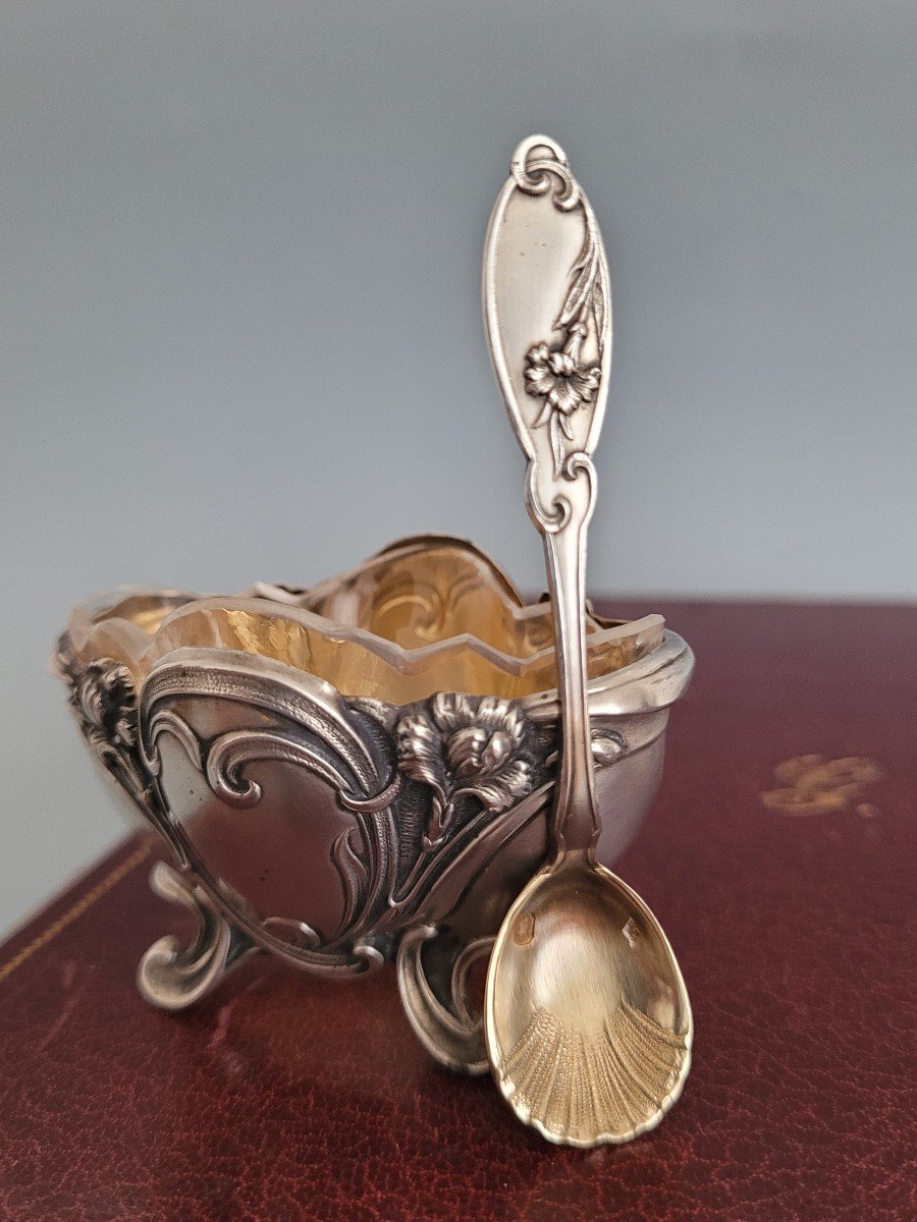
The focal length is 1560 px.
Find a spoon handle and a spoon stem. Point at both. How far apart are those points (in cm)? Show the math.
Spoon handle: pixel (556, 414), depth ≈ 11.1 cm
Spoon stem: pixel (574, 673), depth ≈ 10.7 cm
Difference across the image ≈ 1.8 cm
Depth difference = 11.1 - 10.7 = 0.4 cm
Straight-line distance = sqrt(difference across the image^2 + depth difference^2) = sqrt(1.8^2 + 0.4^2) = 1.8 cm
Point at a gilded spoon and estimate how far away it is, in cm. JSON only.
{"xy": [573, 912], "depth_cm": 11.6}
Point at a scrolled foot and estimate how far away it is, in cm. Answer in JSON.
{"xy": [192, 960], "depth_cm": 12.9}
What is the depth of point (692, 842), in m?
0.159
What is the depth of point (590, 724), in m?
0.109
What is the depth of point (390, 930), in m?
0.117
